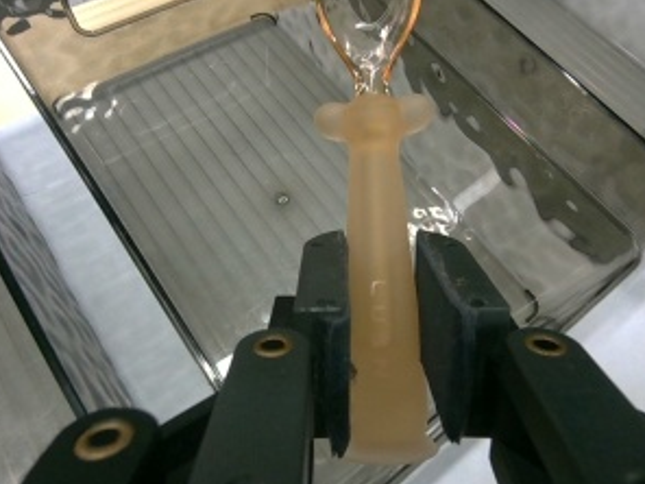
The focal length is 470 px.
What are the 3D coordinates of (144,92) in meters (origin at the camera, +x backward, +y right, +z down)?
(-0.282, -0.105, -0.088)

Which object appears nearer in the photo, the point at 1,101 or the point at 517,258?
the point at 517,258

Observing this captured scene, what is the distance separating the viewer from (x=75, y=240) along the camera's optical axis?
0.787 ft

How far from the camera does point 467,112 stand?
0.688ft

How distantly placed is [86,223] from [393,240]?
0.681 feet

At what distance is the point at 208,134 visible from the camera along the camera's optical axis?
0.893ft

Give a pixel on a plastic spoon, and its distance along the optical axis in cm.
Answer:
(375, 227), 8.4 cm

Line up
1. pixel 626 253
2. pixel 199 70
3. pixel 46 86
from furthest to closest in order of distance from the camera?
pixel 199 70
pixel 46 86
pixel 626 253

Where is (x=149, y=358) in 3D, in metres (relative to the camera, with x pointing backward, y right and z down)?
(-0.218, -0.078, 0.053)

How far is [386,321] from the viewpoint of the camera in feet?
0.274

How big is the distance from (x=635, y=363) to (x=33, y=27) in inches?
13.42

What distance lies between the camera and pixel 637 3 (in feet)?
0.993

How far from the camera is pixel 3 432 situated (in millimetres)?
200

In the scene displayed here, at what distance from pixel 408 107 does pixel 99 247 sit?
197 millimetres

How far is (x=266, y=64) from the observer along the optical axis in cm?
29.8

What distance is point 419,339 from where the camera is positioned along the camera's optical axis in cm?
8.4

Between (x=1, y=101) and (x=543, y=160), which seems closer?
(x=543, y=160)
